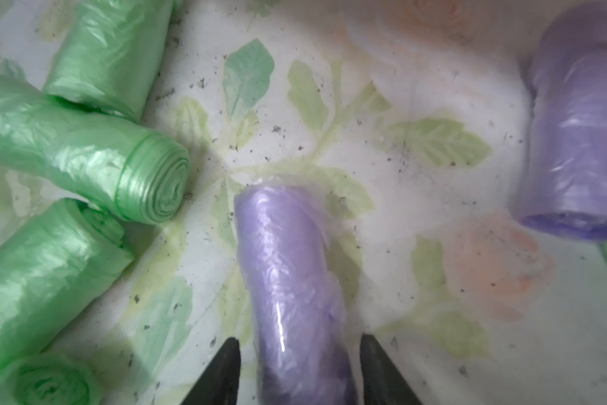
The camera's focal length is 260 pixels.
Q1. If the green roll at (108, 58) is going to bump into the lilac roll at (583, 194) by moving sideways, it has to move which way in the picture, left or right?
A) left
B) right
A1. B)

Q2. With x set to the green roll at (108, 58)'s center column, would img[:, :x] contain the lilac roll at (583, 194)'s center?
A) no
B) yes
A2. A)

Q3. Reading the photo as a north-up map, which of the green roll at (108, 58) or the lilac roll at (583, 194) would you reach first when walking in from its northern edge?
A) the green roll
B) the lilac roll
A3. A)

